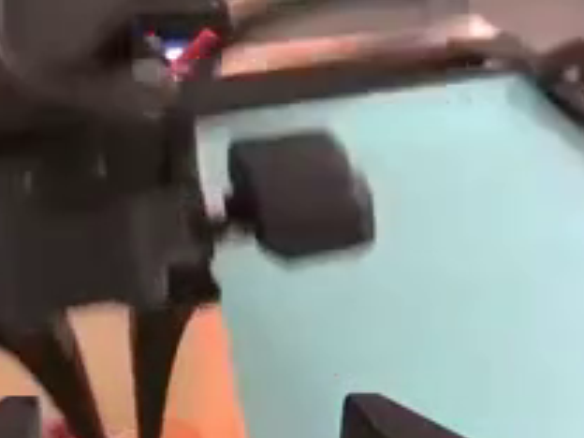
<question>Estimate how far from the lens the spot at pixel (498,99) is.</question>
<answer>Approximately 28.6 in.</answer>
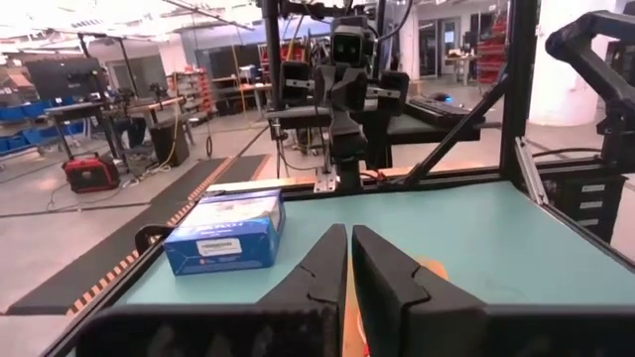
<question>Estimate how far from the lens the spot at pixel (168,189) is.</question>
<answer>Approximately 134.4 in.</answer>
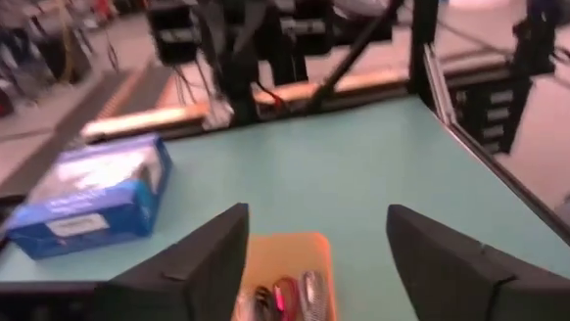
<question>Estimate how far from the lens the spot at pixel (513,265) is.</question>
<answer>Approximately 2.5 in.</answer>
